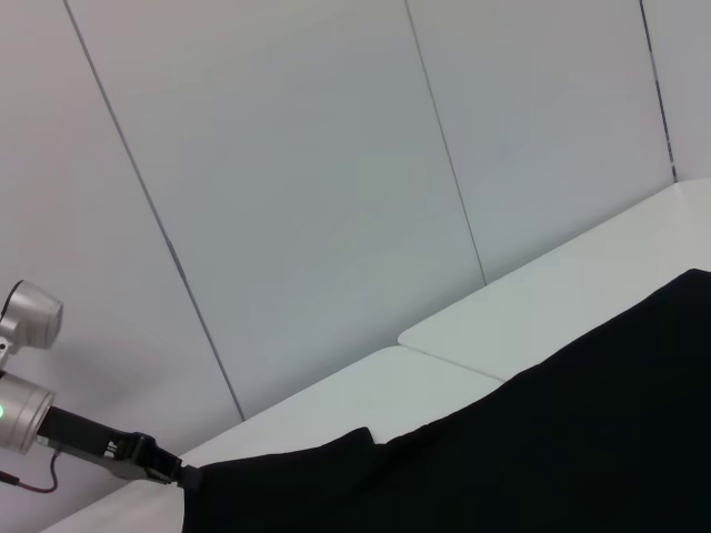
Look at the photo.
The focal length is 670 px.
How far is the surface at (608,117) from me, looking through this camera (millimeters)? Around 1031 millimeters.
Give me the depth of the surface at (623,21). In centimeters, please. Around 101.2 centimeters.
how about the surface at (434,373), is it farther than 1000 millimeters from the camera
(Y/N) N.
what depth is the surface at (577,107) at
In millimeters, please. Around 1003 millimeters.
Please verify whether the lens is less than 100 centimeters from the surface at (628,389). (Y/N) Y.
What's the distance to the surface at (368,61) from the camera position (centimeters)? Around 84.4 centimeters.
